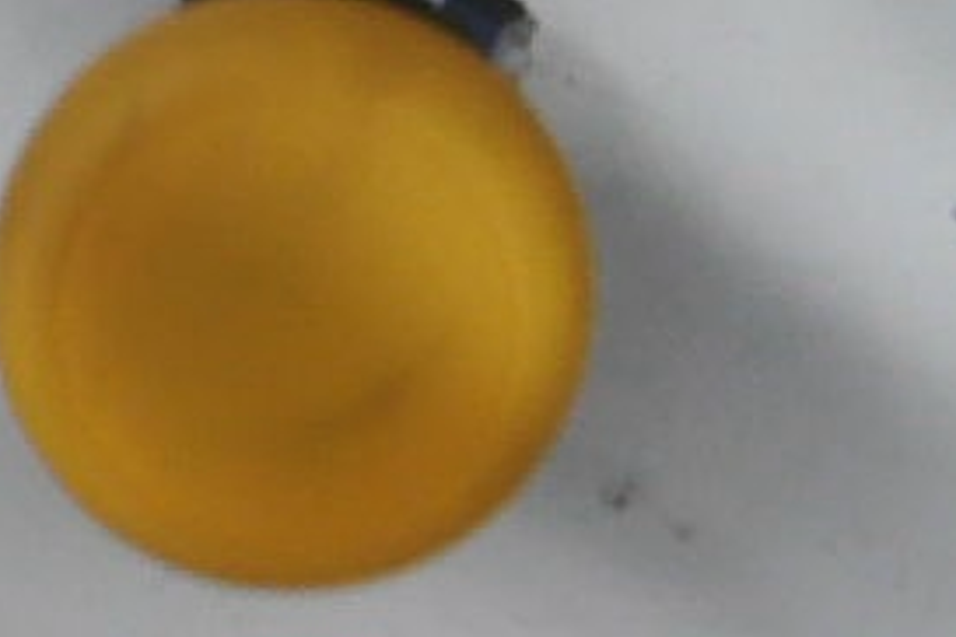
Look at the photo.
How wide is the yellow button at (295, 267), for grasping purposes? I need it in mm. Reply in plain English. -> I'd say 37 mm.
